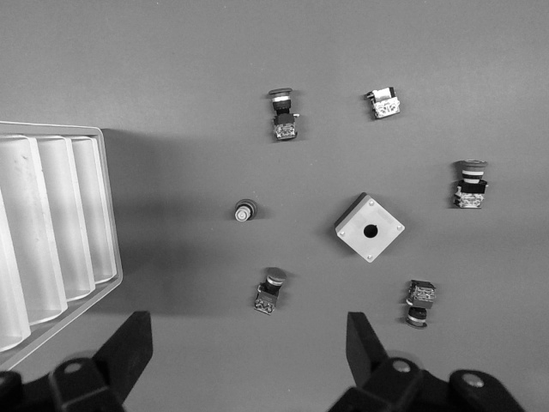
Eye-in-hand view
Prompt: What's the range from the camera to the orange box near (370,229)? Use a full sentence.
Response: From the viewpoint of this photo, the orange box near (370,229) is 513 mm away.

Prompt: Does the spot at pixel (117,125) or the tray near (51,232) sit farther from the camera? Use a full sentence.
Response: Of the spot at pixel (117,125) and the tray near (51,232), the more distant from the viewpoint is the spot at pixel (117,125).

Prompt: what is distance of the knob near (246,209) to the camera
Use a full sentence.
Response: Along the camera's viewing axis, the knob near (246,209) is 537 mm out.

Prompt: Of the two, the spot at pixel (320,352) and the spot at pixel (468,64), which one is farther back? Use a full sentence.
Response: Between the spot at pixel (468,64) and the spot at pixel (320,352), the one that lies farther from the camera is the spot at pixel (320,352).

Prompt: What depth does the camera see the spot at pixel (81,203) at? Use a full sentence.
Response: The depth at the spot at pixel (81,203) is 513 mm.

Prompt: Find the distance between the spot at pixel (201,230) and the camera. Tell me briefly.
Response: The spot at pixel (201,230) sits 592 mm from the camera.

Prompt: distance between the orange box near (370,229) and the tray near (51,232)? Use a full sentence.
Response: The distance separating the orange box near (370,229) and the tray near (51,232) is roughly 460 mm.

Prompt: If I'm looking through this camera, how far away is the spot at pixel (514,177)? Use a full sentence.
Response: The estimated depth of the spot at pixel (514,177) from the camera is 532 mm.

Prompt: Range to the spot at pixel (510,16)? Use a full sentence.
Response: Judging by eye, the spot at pixel (510,16) is 487 mm from the camera.

